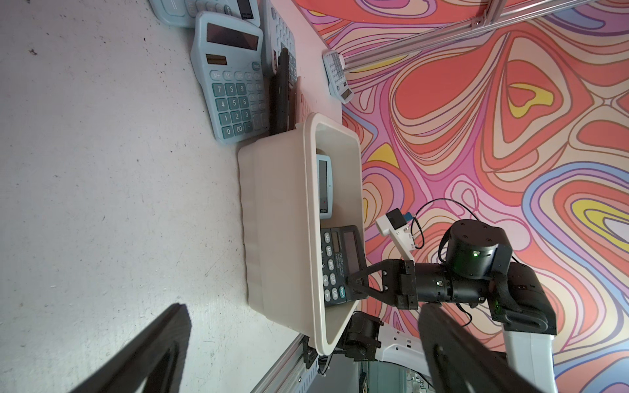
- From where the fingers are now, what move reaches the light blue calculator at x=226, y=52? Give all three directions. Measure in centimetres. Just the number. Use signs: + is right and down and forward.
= -12.0, -11.3, 28.0
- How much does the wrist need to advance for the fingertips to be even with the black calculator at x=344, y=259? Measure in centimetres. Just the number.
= 23.7
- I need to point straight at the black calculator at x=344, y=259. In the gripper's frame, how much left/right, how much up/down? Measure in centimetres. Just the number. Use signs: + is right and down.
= 5.1, 18.8
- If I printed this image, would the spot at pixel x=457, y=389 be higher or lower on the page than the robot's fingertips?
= lower
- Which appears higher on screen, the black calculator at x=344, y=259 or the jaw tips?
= the black calculator at x=344, y=259
